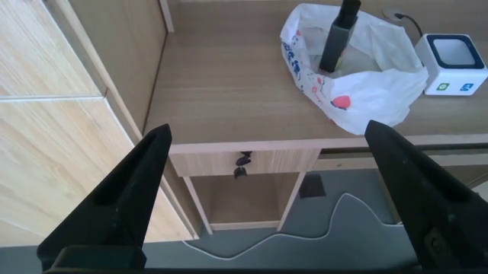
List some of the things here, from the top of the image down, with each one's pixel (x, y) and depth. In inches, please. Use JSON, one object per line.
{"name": "black rectangular object", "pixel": [340, 33], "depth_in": 18.3}
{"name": "white plastic bag", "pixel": [380, 73], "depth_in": 14.8}
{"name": "wooden drawer cabinet", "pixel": [78, 77], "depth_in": 12.1}
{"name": "wooden drawer cabinet", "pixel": [293, 160], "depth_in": 20.4}
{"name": "black rectangular object", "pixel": [311, 186], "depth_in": 44.7}

